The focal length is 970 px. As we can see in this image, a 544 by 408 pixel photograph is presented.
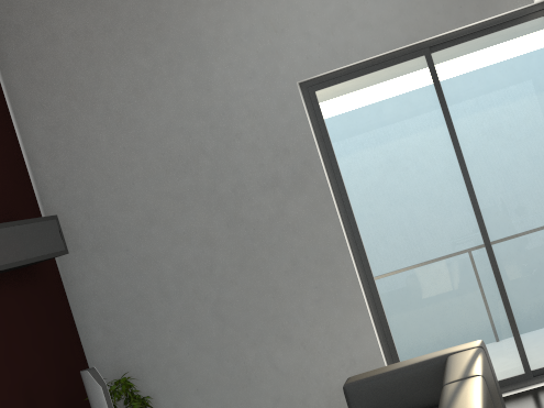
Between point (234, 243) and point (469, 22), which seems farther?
point (234, 243)

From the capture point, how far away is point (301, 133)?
7.36m

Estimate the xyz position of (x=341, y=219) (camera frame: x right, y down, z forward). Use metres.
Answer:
(0.53, 0.12, 7.41)

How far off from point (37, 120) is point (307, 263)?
240 centimetres

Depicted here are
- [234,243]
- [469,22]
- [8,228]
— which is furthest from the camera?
[234,243]

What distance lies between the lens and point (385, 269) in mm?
7390

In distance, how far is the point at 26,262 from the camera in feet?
22.0

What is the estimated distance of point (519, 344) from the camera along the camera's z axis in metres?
7.20

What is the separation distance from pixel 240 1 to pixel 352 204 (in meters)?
1.76

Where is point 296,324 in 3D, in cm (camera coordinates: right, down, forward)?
(19, 92, 745)

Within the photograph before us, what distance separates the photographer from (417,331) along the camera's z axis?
736 centimetres

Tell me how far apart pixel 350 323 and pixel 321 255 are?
1.83ft

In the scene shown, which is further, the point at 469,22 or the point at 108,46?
the point at 108,46

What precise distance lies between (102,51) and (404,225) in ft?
8.86

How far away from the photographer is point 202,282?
7591 millimetres

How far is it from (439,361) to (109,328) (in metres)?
2.94

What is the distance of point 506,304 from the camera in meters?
7.21

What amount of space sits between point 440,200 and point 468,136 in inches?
20.7

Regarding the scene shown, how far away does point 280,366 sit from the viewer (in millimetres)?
7500

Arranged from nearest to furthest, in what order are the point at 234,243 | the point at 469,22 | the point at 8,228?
the point at 8,228, the point at 469,22, the point at 234,243

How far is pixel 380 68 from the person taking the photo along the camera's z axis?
7.31 m

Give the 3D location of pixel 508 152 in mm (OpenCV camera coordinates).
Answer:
(1766, -386, 7171)
